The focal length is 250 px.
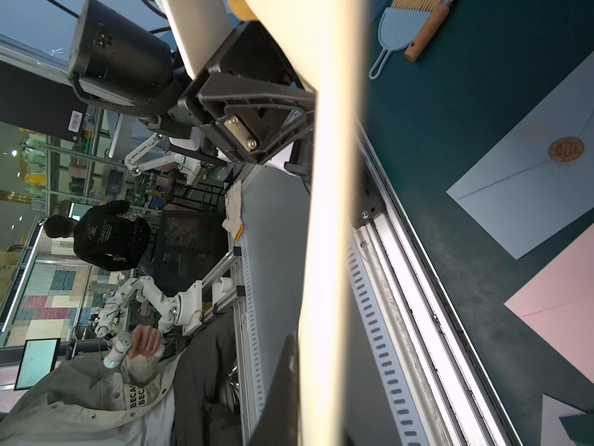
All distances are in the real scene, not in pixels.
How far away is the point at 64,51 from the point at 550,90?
2.632 ft

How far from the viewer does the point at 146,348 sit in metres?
0.825

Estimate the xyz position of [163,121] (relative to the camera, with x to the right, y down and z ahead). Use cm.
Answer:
(-13.1, -9.3, 23.7)

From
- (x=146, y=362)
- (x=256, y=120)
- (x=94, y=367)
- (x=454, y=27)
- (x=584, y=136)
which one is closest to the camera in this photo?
(x=256, y=120)

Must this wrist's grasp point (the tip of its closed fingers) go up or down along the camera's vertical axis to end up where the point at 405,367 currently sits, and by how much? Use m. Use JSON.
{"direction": "down", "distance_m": 0.145}

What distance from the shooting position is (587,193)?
25.7 centimetres

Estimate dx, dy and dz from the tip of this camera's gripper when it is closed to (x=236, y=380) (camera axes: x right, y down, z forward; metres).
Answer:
(-0.173, 0.371, 0.638)

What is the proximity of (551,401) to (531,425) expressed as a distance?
0.031m

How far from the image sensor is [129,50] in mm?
177

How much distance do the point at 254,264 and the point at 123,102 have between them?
57.7 centimetres

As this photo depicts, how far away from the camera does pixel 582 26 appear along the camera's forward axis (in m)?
0.273

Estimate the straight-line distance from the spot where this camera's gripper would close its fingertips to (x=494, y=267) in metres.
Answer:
0.318

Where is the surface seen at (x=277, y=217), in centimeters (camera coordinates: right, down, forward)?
(-5.4, -1.8, 68.8)

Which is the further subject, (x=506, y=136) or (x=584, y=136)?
(x=506, y=136)

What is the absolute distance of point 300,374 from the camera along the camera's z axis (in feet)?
0.263

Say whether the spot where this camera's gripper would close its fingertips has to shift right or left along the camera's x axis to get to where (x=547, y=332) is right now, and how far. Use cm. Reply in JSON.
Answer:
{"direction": "right", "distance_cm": 25.9}

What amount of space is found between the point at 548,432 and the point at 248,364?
0.588m

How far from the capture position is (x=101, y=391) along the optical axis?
2.424ft

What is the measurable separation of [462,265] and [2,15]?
33.18 inches

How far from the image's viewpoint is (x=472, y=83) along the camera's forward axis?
1.162 ft

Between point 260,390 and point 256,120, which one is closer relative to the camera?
point 256,120

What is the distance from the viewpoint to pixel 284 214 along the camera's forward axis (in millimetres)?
663

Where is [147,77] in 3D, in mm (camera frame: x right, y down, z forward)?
(-121, -110, 193)

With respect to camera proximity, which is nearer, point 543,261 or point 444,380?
point 543,261

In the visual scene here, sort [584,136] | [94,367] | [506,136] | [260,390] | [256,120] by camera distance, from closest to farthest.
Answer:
1. [256,120]
2. [584,136]
3. [506,136]
4. [260,390]
5. [94,367]

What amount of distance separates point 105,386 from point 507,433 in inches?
37.40

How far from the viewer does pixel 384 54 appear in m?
0.481
